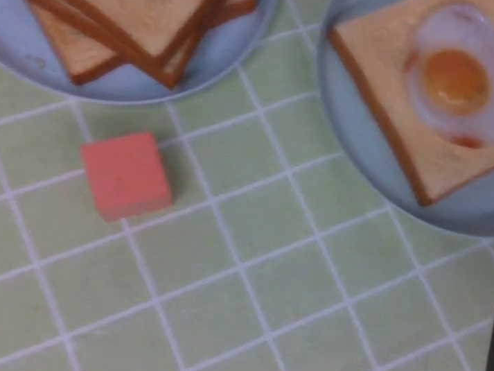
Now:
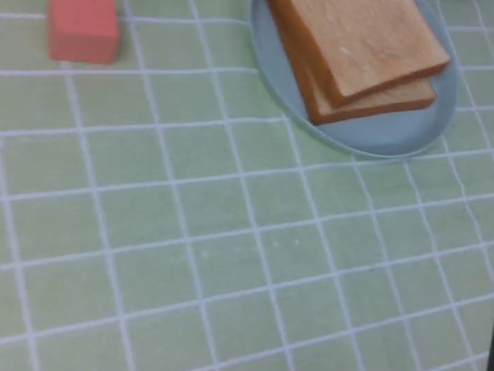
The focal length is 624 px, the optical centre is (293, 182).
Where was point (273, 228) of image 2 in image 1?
[399, 363]
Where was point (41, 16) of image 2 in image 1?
[84, 172]
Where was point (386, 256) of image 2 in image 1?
out of view
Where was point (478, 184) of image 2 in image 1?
out of view
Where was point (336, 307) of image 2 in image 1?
out of view
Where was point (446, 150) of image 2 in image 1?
out of view
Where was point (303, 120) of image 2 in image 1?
[411, 213]
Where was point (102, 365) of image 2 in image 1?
out of view
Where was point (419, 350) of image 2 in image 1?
out of view
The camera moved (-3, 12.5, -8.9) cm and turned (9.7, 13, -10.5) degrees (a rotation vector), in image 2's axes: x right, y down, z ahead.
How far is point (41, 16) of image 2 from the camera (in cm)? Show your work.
Match in image 1: (84, 172)
Lens distortion: small
Without the rotation = (84, 172) rotated by (-9.7, -13, 10.5) degrees = (-95, 226)
Parallax in y = 226 - 16 = 210 px
Pixels from centre = 226 - 182 = 44 px
Depth = (focal length × move down - pixels from centre × move ahead) / parallax = (624 × 12.5 - 44 × (-8.9)) / 210 = (7800 - (-391.6)) / 210 = 8191.6 / 210 = 39.0 cm
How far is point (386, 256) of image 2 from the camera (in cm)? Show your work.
Match in image 1: out of view, so can't triangulate
Estimated depth ≈ 45.1 cm
